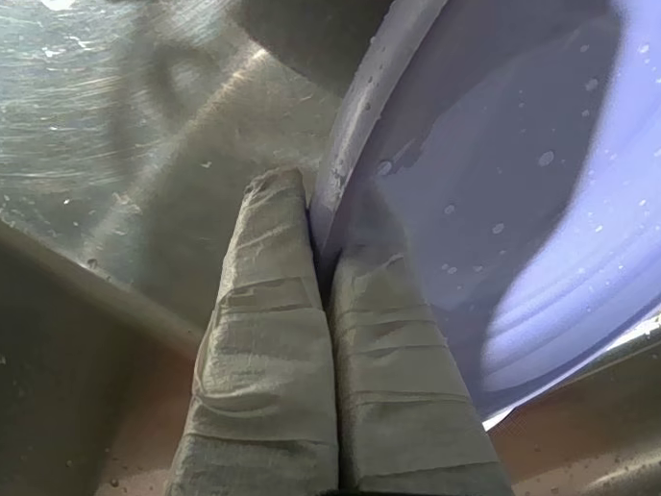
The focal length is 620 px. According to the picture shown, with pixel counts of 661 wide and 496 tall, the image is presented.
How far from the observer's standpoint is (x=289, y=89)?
209 mm

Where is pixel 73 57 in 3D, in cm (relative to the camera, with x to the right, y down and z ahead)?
(-8.2, -6.1, 18.6)

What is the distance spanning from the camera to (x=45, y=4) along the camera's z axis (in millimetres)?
172

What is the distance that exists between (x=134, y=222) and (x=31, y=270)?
4.6 centimetres

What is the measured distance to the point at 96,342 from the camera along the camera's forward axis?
25.3 centimetres

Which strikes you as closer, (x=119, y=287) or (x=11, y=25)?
(x=11, y=25)

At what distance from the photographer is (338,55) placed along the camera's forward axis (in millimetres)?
203

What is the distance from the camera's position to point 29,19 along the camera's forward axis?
0.572 feet

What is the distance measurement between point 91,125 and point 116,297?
0.091 m

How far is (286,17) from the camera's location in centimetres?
19.0

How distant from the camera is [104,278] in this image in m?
0.259

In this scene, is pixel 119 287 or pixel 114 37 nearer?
pixel 114 37

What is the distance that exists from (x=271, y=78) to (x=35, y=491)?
16.4cm

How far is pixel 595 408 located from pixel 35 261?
33.3 centimetres

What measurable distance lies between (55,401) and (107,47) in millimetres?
132

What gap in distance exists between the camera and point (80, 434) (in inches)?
9.01

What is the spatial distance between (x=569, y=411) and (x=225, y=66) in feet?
1.034

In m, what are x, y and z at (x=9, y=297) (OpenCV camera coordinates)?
(-0.123, 0.019, 0.223)

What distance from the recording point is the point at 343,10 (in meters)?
0.192

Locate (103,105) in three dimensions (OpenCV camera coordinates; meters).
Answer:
(-0.077, -0.048, 0.201)
